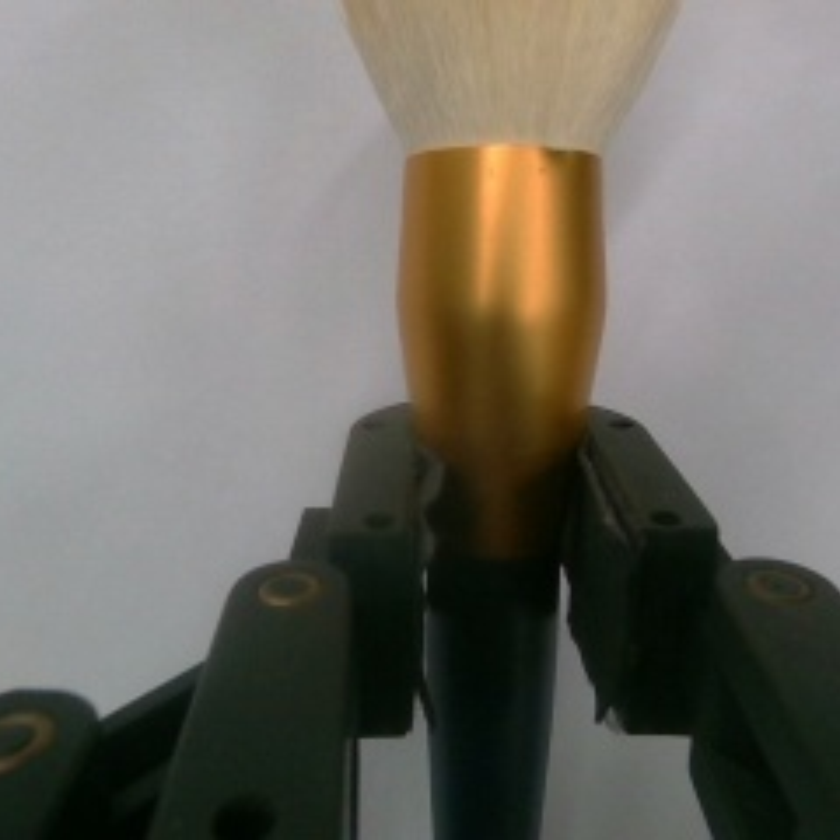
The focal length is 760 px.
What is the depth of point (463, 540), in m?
0.080
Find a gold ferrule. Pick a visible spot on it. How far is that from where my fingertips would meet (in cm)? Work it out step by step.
Where the fingertips would meet: at (485, 470), depth ≈ 11.4 cm
Gold ferrule: at (498, 236), depth ≈ 7.2 cm
Ahead = object depth - fingertip depth = 7.2 - 11.4 = -4.2 cm
Right of the fingertips ≈ -0.2 cm
Down from the fingertips ≈ -2.5 cm
Total distance = sqrt(ahead^2 + right^2 + down^2) = sqrt((-4.2)^2 + (-0.2)^2 + (-2.5)^2) = 4.9 cm
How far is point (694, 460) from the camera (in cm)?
14.0
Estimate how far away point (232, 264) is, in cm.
13.5
